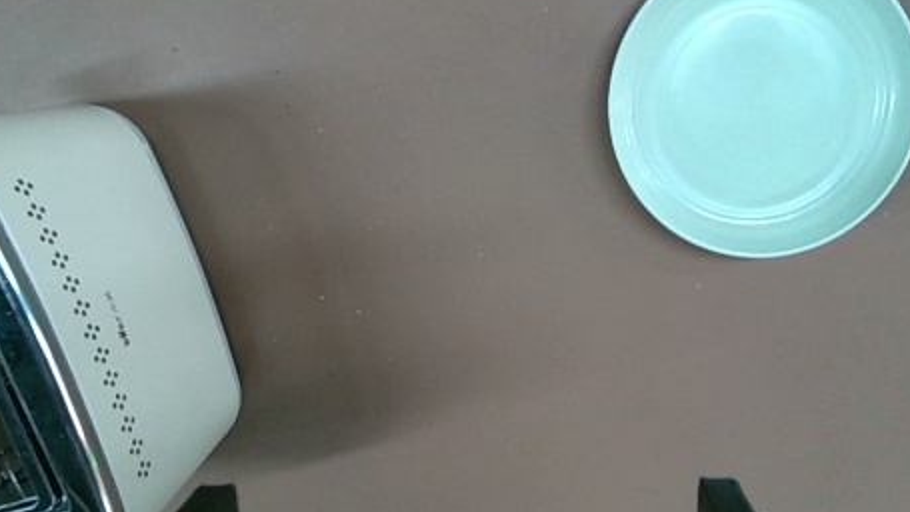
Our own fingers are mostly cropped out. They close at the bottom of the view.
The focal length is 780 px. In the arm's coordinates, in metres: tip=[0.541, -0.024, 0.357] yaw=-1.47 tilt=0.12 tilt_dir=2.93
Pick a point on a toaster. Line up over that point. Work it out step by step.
Toaster: at (57, 373)
Where the gripper would land: (526, 189)
Gap right in the image ≈ -0.218 m
Gap up in the image ≈ -0.053 m
Image right, in the arm's axes = (cos(yaw), sin(yaw)) = (cos(-1.47), sin(-1.47)) = (0.101, -0.995)
Image up, in the arm's axes = (-sin(yaw), cos(yaw)) = (0.995, 0.101)
Move = gap right × image right + gap up × image up = -0.218 × (0.101, -0.995) + (-0.053) × (0.995, 0.101) = (-0.075, 0.212) m
Target = tip + move = (0.541, -0.024) + (-0.075, 0.212) = (0.466, 0.188) m
Length of the move = √((-0.075)² + 0.212²) = 0.225 m
Lined up to begin with (within 0.02 m)? 0.225 ≥ 0.02, so no
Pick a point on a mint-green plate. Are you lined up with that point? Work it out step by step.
Mint-green plate: at (767, 87)
Where the gripper would land: (526, 189)
Gap right in the image ≈ 0.157 m
Gap up in the image ≈ 0.066 m
Image right, in the arm's axes = (cos(yaw), sin(yaw)) = (cos(-1.47), sin(-1.47)) = (0.101, -0.995)
Image up, in the arm's axes = (-sin(yaw), cos(yaw)) = (0.995, 0.101)
Move = gap right × image right + gap up × image up = 0.157 × (0.101, -0.995) + 0.066 × (0.995, 0.101) = (0.082, -0.150) m
Target = tip + move = (0.541, -0.024) + (0.082, -0.150) = (0.623, -0.174) m
Length of the move = √(0.082² + (-0.150)²) = 0.171 m
Lined up (within 0.02 m)? 0.171 ≥ 0.02, so no
